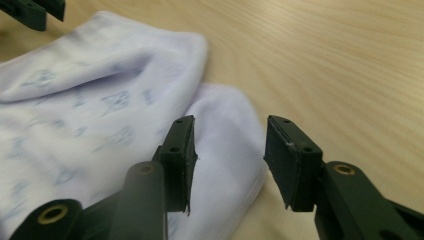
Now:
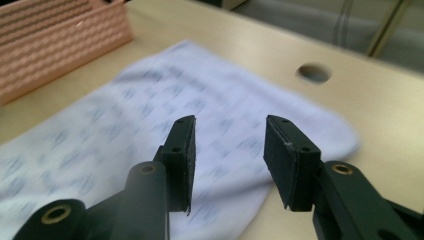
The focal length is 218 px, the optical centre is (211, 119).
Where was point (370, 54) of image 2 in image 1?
out of view
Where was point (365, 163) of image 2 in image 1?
out of view
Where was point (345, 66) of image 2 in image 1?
out of view
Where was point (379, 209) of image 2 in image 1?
on the gripper
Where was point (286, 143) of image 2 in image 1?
on the gripper
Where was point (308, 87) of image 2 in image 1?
out of view
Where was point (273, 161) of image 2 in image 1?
on the gripper
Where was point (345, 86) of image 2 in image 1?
out of view
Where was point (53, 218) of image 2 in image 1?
on the gripper
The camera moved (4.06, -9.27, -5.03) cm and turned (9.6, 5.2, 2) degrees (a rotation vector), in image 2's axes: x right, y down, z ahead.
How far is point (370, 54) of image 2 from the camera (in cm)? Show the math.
Match in image 1: out of view, so can't triangulate
Depth by eye ≈ 126.0 cm
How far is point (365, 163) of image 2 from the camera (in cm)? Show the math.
Match in image 1: out of view, so can't triangulate
Depth by eye ≈ 24.1 cm
